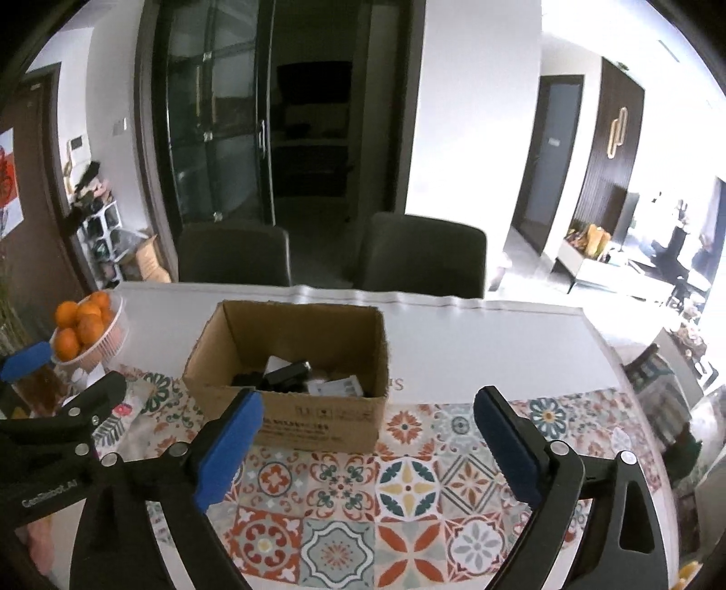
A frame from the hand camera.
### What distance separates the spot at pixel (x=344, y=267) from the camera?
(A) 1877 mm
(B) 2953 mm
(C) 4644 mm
(A)

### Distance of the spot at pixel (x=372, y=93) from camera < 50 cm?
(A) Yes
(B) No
(B)

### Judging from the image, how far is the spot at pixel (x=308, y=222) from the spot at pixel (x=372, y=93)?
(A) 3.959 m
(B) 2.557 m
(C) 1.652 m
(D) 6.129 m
(C)

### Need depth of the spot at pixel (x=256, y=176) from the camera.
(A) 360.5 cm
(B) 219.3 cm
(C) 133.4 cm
(C)

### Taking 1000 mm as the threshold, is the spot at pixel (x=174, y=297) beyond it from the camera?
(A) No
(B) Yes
(A)

